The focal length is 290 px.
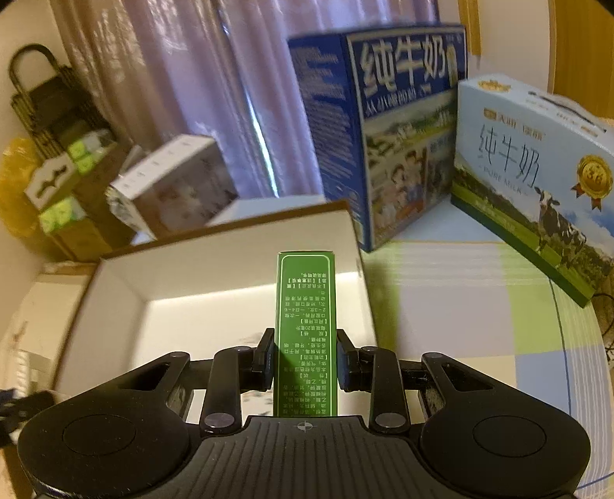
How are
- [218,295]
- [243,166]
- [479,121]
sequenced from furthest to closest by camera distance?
[243,166], [218,295], [479,121]

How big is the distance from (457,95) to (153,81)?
1.449 meters

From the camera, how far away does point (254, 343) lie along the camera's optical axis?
330 millimetres

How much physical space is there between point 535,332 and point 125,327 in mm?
545

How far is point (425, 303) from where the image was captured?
32.3 cm

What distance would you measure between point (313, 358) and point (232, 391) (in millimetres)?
57

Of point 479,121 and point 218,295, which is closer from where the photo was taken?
point 479,121

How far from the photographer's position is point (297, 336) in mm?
125

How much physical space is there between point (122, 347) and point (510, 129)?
578 mm

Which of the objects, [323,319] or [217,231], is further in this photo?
[217,231]

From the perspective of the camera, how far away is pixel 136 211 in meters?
0.401

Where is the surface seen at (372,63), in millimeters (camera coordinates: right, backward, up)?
(61, -229, 175)

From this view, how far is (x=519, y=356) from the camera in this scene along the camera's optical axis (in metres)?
0.244

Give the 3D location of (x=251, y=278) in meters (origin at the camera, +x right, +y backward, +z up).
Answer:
(-0.072, -0.373, -0.038)

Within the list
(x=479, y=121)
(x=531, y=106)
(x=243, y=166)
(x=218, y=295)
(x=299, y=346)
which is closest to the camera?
(x=299, y=346)

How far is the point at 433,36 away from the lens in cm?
24.4

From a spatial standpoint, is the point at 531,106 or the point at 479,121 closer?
the point at 531,106

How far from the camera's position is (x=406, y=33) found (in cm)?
22.5

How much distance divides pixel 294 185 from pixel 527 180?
4.332ft

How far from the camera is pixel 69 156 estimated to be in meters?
1.026

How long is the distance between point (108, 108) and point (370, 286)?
1.814 m

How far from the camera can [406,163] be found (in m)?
0.334

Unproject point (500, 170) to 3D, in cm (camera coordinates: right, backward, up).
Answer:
(24.7, -30.5, 10.5)
